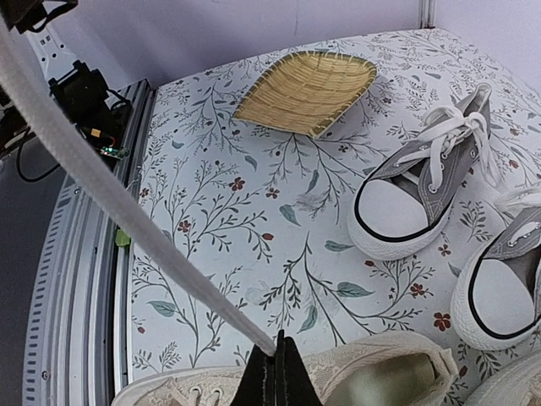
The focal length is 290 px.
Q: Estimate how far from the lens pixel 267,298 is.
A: The depth is 241 millimetres.
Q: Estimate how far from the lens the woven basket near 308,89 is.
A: The depth is 419 millimetres.
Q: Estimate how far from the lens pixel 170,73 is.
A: The depth is 611 millimetres.
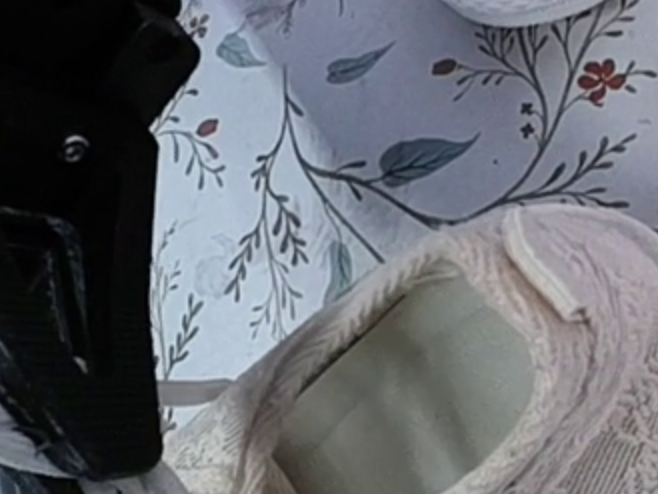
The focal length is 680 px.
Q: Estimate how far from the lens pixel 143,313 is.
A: The depth is 110 millimetres.
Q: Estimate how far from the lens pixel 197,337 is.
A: The depth is 232 millimetres.
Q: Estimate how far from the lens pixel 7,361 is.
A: The depth is 87 millimetres.
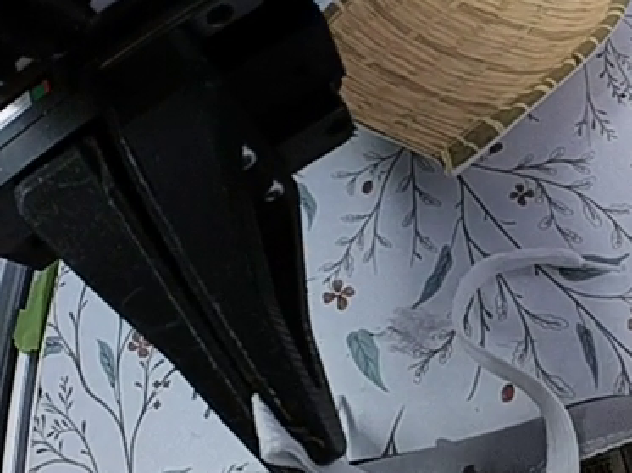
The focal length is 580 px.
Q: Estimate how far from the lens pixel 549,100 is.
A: The depth is 302 millimetres.
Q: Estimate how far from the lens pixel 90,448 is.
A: The depth is 259 millimetres.
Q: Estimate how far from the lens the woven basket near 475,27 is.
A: The depth is 340 millimetres.
